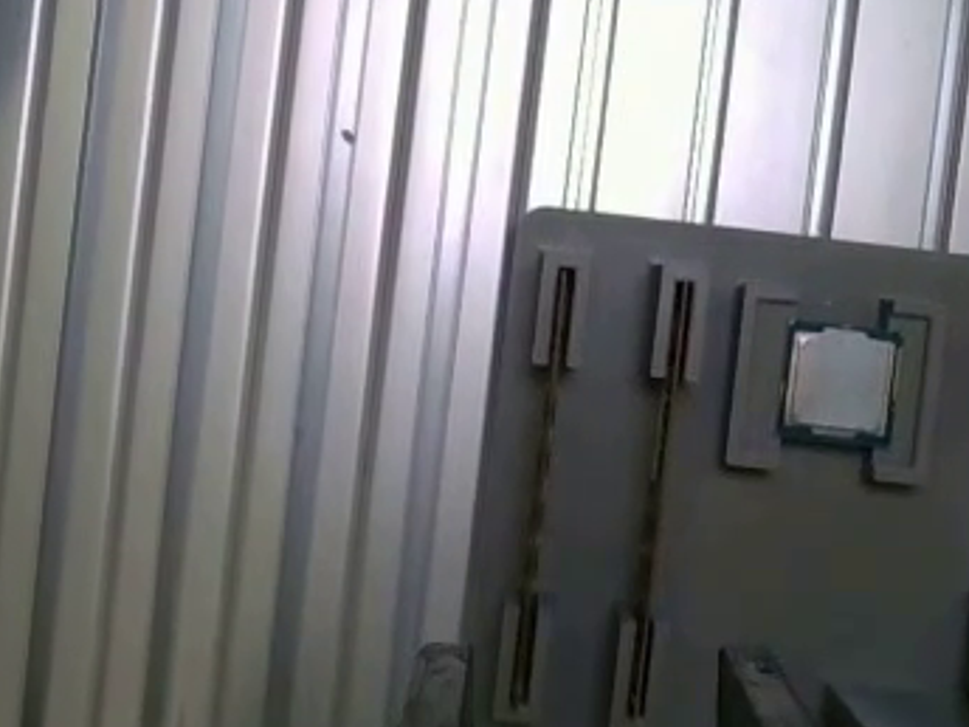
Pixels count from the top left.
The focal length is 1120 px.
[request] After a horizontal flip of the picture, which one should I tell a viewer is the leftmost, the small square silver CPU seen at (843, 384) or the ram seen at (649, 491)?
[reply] the small square silver CPU
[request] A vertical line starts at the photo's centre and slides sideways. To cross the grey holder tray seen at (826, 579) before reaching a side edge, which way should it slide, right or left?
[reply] right
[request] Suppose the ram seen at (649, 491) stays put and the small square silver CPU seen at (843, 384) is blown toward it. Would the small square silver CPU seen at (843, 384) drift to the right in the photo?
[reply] no
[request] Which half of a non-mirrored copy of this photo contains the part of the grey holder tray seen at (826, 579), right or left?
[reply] right
